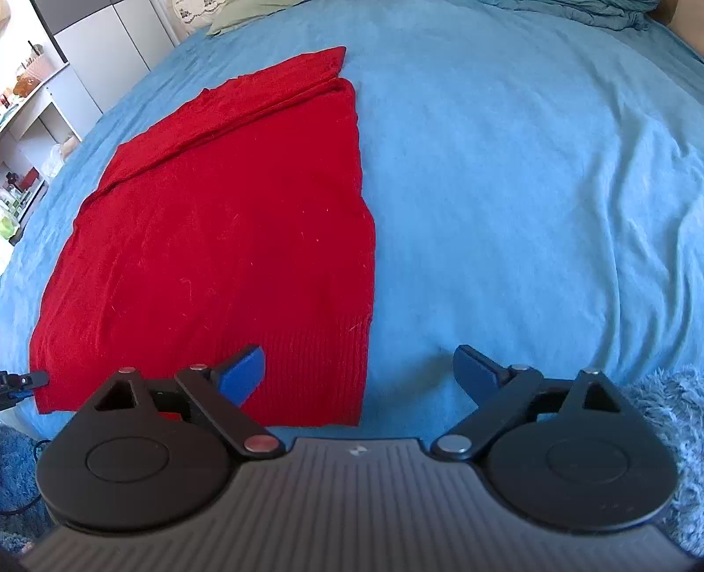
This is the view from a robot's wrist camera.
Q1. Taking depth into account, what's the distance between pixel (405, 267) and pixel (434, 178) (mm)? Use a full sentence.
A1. The direct distance between pixel (405, 267) and pixel (434, 178) works out to 86 millimeters.

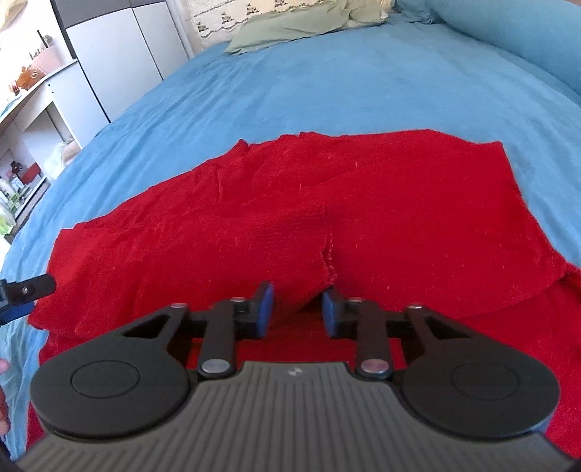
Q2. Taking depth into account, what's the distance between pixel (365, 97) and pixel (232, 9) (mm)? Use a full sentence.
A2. The direct distance between pixel (365, 97) and pixel (232, 9) works out to 1222 millimeters.

